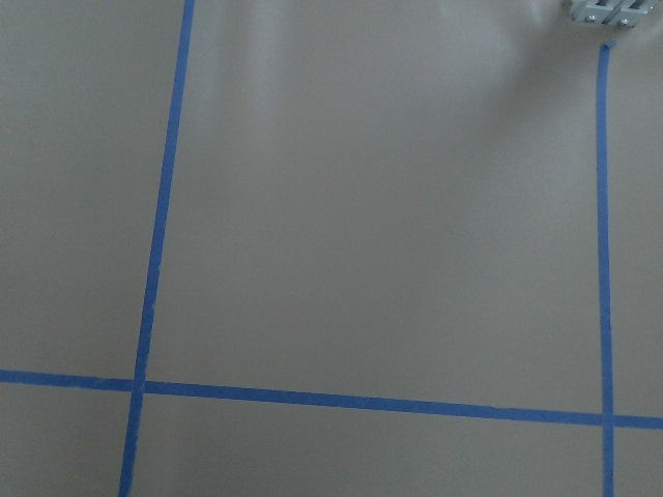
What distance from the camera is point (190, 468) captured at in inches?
15.52

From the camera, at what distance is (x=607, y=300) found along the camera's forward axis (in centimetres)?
43.1

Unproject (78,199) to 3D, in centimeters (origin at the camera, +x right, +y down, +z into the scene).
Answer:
(-22.2, -4.6, 42.2)

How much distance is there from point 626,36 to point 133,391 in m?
0.563

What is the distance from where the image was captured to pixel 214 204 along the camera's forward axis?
0.427 meters

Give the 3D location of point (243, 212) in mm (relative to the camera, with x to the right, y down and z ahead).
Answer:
(-78, -34, 427)

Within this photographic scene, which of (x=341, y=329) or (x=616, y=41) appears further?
(x=616, y=41)

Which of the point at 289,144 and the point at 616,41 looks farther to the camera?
the point at 616,41

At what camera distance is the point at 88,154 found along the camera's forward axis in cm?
42.8

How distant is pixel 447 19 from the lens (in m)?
0.463

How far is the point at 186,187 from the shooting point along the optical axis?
428 millimetres

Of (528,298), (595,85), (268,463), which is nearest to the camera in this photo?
(268,463)

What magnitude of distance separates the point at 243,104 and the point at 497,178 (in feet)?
0.796

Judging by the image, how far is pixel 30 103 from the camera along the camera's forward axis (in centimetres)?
43.2

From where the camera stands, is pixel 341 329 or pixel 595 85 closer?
pixel 341 329

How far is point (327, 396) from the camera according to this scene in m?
0.408

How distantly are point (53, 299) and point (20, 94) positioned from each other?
19.0 cm

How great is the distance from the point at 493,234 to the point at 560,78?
169 millimetres

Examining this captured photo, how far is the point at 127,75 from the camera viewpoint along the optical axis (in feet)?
1.444

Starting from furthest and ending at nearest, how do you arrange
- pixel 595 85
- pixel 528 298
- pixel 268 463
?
1. pixel 595 85
2. pixel 528 298
3. pixel 268 463

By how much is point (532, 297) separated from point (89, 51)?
0.461m

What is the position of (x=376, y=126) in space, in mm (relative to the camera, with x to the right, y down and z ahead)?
(41, -115, 444)

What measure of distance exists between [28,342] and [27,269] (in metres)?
0.061
